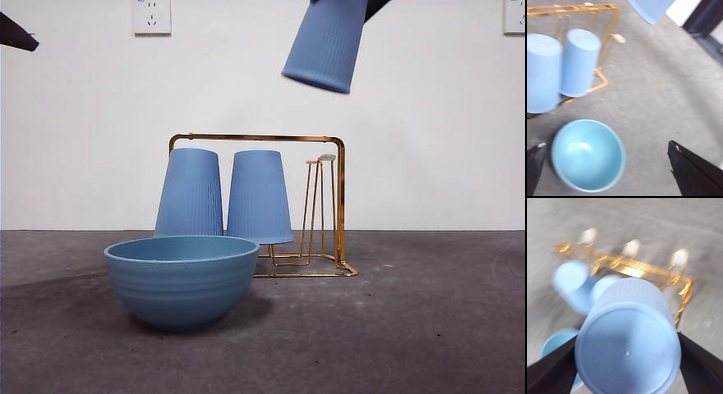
Do you know how far the fingertips are from the bowl at (588, 155)? Tell me briefly.
The separation between the fingertips and the bowl at (588, 155) measures 243 mm.

